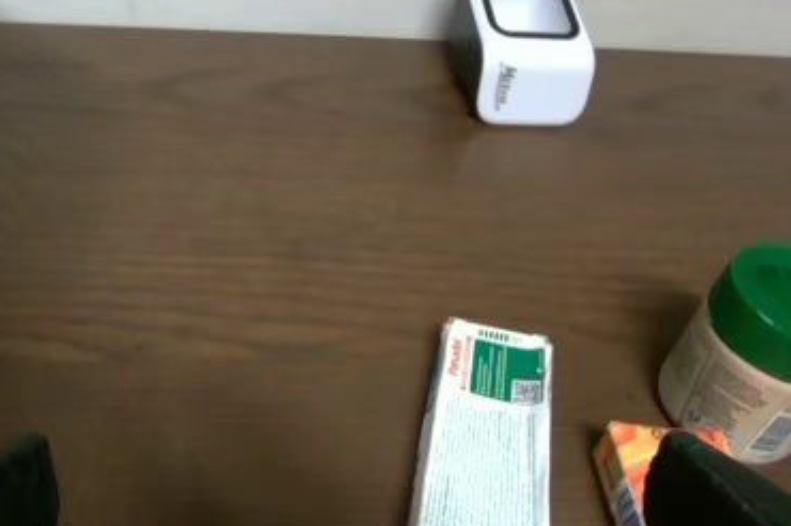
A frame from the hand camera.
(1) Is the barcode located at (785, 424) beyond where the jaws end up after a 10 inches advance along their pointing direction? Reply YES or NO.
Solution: NO
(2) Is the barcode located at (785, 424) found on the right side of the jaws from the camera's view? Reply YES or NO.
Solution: YES
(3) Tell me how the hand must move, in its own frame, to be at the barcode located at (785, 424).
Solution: 7.3 inches right / 5.2 inches down / 6.1 inches forward
